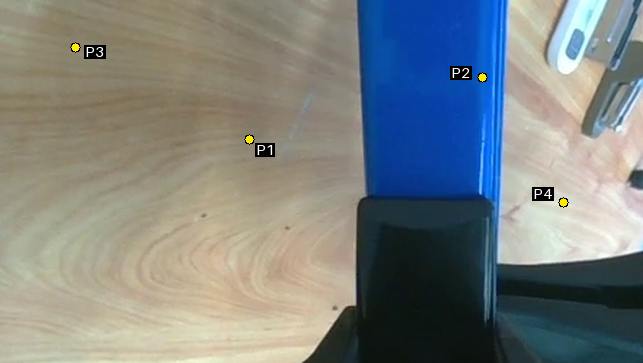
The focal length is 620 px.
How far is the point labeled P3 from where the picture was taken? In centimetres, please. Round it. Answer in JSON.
{"result_cm": 14}
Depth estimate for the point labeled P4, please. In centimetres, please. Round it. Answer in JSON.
{"result_cm": 43}
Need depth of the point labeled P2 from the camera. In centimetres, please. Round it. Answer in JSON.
{"result_cm": 11}
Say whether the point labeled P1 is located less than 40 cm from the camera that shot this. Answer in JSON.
{"result": true}
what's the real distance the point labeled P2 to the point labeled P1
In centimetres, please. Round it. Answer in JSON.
{"result_cm": 9}
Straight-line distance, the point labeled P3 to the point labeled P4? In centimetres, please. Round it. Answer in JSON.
{"result_cm": 37}
